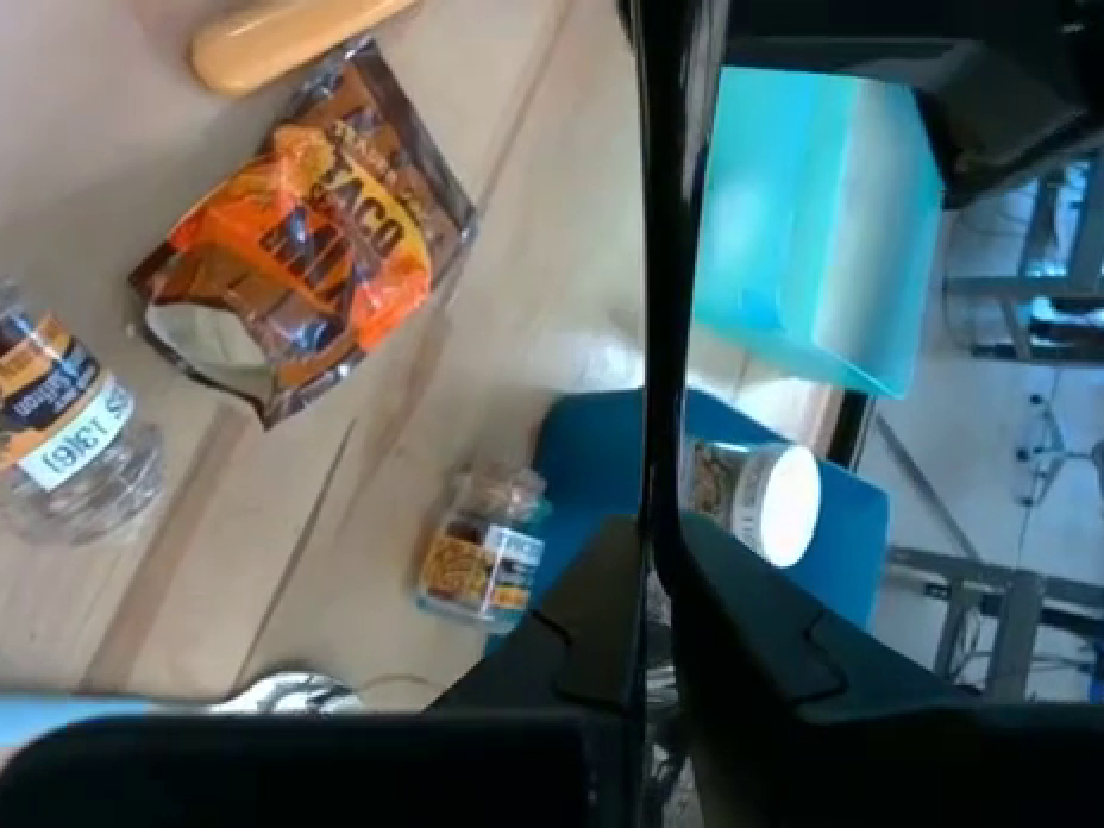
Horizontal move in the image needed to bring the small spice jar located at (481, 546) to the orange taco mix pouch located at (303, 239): left.
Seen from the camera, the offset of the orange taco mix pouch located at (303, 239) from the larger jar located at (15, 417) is 3.5 cm right, 5.3 cm up and 6.7 cm forward.
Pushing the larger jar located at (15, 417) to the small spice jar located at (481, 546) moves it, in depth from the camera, farther
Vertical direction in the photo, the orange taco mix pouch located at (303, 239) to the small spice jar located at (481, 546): down.
